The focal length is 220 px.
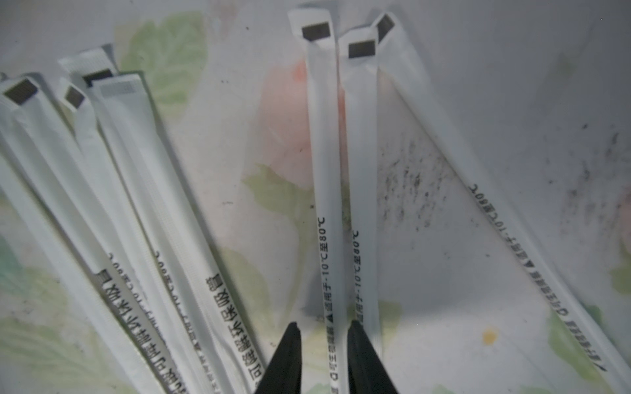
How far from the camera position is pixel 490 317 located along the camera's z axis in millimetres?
107

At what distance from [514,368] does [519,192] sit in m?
0.085

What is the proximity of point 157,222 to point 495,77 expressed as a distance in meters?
0.151

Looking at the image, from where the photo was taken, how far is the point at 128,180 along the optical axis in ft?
0.304

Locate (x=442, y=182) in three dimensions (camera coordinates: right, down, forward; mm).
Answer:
(54, -9, 96)

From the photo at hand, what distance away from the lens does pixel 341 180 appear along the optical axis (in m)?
0.096

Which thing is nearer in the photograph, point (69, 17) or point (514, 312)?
point (69, 17)

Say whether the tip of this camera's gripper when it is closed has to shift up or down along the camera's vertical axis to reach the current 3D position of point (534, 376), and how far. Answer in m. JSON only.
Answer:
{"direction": "down", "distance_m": 0.032}

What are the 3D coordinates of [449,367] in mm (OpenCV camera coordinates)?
(67, 77, 112)

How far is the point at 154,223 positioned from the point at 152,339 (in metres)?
0.055

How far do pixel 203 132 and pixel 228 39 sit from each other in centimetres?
3.5

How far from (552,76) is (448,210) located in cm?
6.4

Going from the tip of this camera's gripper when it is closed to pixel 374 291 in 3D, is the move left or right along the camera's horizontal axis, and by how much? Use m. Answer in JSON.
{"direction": "right", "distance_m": 0.026}

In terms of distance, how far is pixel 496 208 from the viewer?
9.6cm

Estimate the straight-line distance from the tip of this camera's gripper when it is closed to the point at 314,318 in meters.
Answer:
0.012

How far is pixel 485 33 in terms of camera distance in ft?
0.285

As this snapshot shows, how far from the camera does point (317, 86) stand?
0.295 feet

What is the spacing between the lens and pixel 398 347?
110 mm

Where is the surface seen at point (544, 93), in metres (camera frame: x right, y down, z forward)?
(0.093, -0.042, 0.091)

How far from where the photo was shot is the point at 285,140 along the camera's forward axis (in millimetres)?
93

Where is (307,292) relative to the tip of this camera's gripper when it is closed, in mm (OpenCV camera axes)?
(-5, -12, 10)

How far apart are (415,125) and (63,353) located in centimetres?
19.6

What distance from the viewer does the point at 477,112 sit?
9.2cm
